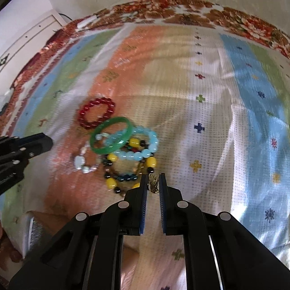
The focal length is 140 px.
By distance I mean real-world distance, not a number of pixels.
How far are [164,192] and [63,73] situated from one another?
0.45m

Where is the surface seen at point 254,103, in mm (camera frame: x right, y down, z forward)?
(200, -79, 185)

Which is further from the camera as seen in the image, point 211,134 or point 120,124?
point 120,124

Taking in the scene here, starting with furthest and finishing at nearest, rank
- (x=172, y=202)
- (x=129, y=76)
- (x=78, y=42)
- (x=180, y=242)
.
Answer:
1. (x=78, y=42)
2. (x=129, y=76)
3. (x=180, y=242)
4. (x=172, y=202)

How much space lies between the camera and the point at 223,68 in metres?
0.23

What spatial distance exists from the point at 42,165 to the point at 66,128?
0.09m

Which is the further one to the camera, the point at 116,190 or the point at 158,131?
the point at 158,131

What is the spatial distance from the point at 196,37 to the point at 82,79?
0.36 metres

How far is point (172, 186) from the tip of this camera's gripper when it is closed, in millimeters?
45

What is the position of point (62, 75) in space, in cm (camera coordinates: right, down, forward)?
(-25.4, -20.9, 32.6)

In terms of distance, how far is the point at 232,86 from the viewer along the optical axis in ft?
0.68

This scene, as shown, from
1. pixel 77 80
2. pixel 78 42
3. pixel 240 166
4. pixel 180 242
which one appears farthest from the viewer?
pixel 78 42

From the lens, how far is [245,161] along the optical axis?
15.2 centimetres

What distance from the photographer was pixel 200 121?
0.628ft

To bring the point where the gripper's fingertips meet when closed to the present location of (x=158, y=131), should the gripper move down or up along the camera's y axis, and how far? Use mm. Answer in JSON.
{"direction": "up", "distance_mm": 57}

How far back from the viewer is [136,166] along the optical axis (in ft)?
0.61

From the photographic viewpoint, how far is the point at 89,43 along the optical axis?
1.316 feet

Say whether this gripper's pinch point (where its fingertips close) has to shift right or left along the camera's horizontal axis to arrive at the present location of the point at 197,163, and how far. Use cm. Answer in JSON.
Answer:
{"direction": "right", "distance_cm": 5.7}

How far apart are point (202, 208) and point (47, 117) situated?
350 mm

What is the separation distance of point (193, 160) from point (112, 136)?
0.12m

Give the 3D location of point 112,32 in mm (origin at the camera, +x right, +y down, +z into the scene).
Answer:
(-147, -463, 412)

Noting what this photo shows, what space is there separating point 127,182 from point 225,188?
0.13 m

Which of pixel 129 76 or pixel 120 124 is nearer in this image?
pixel 120 124

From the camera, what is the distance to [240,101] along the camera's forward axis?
189 mm

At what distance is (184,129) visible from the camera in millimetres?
190

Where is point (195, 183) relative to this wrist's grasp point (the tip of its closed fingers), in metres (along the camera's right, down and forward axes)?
(0.053, 0.010, 0.031)

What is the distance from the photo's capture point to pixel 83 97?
26.3 cm
